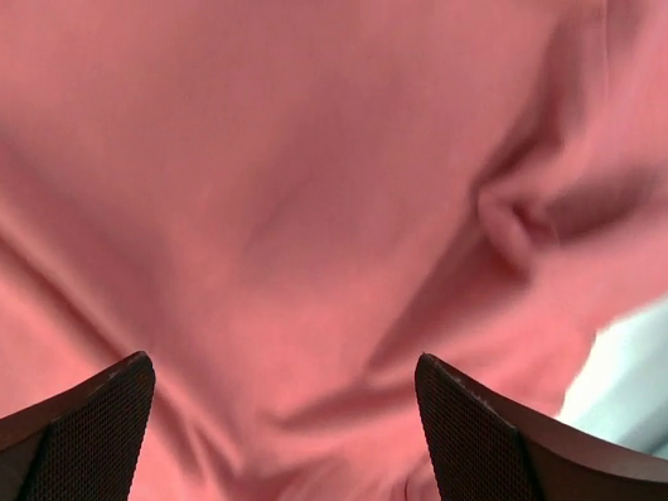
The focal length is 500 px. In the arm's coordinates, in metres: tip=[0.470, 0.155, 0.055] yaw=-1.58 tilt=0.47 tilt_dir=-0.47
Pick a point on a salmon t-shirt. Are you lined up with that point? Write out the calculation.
Salmon t-shirt: at (286, 198)
Going straight down, the gripper lands at: (259, 303)
Offset right in the picture: about 0.010 m
Offset up in the picture: about 0.039 m
Picture right, in the arm's axes = (cos(yaw), sin(yaw)) = (cos(-1.58), sin(-1.58)) = (-0.009, -1.000)
Picture up, in the arm's axes = (-sin(yaw), cos(yaw)) = (1.000, -0.009)
Move = offset right * picture right + offset up * picture up = 0.010 * (-0.009, -1.000) + 0.039 * (1.000, -0.009) = (0.039, -0.010) m
Goal = tip + move = (0.470, 0.155) + (0.039, -0.010) = (0.509, 0.145) m
Length of the move = sqrt(0.039^2 + (-0.010)^2) = 0.040 m
Lined up (within 0.02 m)? 0.040 >= 0.02, so no
